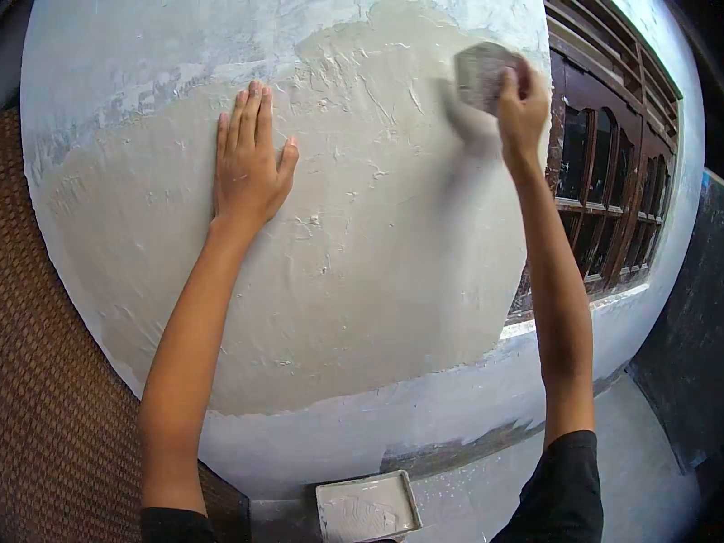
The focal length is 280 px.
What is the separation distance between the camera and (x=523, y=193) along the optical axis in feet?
0.898

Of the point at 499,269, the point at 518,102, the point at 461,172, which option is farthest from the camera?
the point at 499,269

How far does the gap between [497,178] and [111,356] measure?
31.68 inches

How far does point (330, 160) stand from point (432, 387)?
1.869 feet

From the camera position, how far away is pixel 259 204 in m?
0.275

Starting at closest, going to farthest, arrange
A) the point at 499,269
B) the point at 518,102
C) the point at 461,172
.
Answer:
the point at 518,102
the point at 461,172
the point at 499,269

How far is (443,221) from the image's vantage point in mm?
405

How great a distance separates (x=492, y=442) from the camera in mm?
1109

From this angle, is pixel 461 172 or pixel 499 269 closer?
pixel 461 172

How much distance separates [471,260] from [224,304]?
382mm

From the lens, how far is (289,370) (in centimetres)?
50.2

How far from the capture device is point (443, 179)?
1.202 feet

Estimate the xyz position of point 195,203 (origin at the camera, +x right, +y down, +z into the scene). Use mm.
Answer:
(-215, -91, 309)

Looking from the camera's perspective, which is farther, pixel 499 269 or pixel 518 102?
pixel 499 269

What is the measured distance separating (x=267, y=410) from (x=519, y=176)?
668mm

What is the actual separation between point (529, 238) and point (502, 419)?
3.260 ft

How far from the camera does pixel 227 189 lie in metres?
0.266

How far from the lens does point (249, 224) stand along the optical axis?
0.273 meters

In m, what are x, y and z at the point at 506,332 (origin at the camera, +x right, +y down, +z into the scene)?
(0.362, 0.148, 0.610)

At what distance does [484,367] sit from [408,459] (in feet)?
1.996

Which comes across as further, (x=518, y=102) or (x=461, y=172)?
(x=461, y=172)

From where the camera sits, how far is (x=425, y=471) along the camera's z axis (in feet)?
3.787

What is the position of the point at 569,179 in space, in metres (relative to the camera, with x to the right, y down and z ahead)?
(0.462, -0.202, 0.463)
